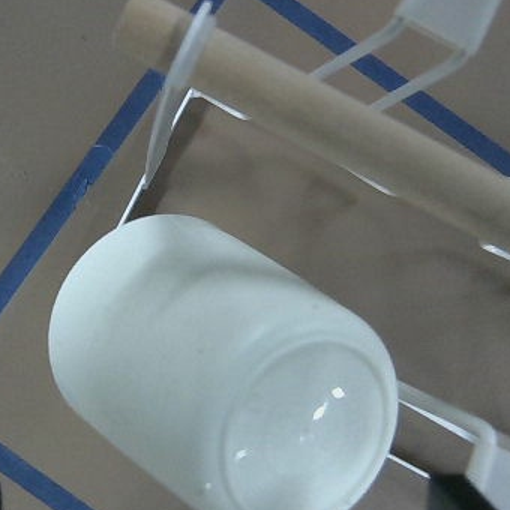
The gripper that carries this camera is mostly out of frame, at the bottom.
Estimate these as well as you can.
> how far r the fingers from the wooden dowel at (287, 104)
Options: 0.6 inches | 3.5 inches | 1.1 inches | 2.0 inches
3.5 inches
